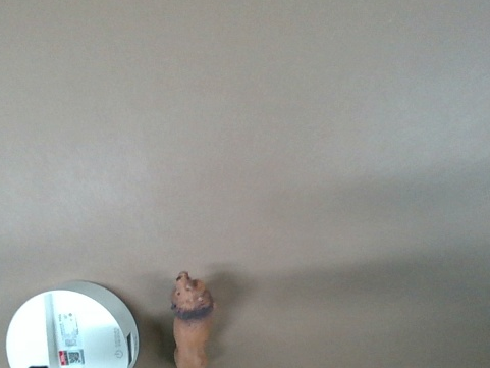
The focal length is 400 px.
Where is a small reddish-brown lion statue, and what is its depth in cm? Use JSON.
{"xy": [191, 329], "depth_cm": 31.4}
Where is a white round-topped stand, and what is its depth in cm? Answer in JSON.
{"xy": [70, 344], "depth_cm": 35.8}
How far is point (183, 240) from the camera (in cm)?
36.6
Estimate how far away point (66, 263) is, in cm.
38.5
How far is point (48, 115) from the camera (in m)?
0.367
